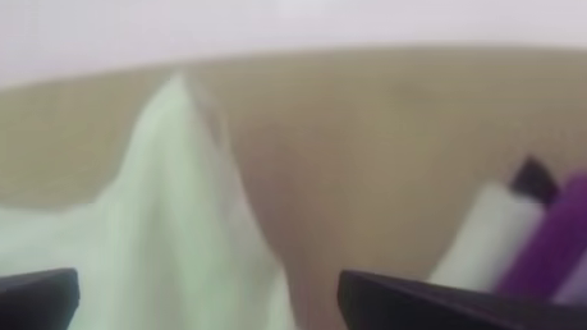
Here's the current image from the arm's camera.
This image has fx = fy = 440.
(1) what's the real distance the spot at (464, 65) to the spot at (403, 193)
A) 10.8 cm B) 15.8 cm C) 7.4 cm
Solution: A
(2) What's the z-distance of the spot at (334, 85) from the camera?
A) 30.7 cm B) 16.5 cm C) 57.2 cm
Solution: A
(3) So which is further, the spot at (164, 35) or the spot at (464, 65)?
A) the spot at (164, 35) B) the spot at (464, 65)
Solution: A
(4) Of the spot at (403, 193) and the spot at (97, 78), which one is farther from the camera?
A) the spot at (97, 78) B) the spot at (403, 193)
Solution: A
